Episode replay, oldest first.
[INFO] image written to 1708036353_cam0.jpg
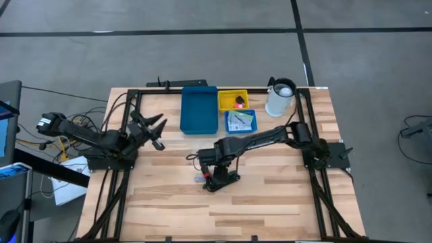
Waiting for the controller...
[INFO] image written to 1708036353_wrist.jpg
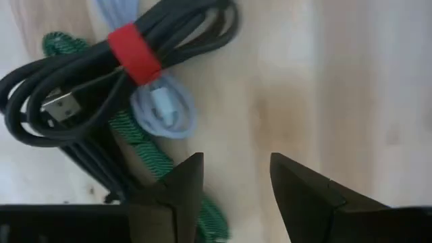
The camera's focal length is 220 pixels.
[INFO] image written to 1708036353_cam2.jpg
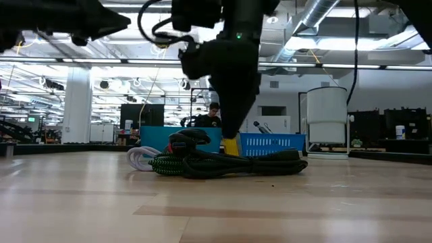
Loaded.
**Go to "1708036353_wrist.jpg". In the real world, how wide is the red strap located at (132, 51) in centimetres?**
About 1.5 cm across.

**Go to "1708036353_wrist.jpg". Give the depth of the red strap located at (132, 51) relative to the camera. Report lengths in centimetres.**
9.8 cm, roughly.

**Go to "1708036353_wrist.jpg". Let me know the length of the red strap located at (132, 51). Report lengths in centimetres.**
I'd guess 2.7 cm.

